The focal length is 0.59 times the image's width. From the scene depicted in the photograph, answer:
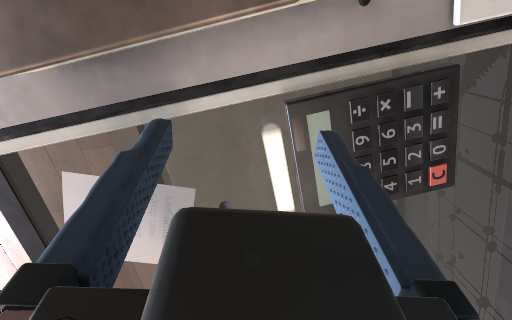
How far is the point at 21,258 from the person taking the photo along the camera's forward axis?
1528mm

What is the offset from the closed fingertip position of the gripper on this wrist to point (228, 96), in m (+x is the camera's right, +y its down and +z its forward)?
(-0.026, -0.061, 0.184)

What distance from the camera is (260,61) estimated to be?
33.8cm

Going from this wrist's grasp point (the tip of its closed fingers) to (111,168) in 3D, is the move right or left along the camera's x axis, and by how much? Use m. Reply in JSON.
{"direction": "left", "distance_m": 0.048}

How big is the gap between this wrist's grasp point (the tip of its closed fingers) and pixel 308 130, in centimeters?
19.5

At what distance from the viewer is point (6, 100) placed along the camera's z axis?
0.337 metres

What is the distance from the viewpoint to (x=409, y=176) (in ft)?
1.253

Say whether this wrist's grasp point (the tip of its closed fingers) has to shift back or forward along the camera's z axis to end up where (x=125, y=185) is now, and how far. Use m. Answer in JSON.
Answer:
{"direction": "back", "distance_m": 0.062}

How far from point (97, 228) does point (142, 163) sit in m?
0.038

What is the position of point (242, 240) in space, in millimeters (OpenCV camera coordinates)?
(-2, 12, 44)

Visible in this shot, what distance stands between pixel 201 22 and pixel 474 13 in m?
0.285

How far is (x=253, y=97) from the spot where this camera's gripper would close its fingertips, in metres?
0.196

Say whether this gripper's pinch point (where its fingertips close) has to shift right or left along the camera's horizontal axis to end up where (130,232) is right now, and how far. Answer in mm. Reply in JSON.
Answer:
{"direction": "left", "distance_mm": 36}

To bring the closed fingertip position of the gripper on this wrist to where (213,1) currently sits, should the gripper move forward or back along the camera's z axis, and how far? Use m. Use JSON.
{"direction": "forward", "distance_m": 0.068}

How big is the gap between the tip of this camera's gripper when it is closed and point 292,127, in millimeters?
187

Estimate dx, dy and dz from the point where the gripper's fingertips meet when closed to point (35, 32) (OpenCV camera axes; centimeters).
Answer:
(-16.3, -8.6, 6.8)

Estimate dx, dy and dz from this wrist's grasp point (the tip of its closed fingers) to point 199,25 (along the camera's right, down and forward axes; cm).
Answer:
(-3.9, -9.5, 7.5)

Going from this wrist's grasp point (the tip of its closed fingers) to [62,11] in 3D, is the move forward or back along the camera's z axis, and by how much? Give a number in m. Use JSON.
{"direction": "forward", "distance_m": 0.064}

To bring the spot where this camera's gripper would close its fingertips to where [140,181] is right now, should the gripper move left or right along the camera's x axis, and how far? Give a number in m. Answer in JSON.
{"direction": "left", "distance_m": 0.036}

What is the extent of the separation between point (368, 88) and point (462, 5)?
0.122 meters
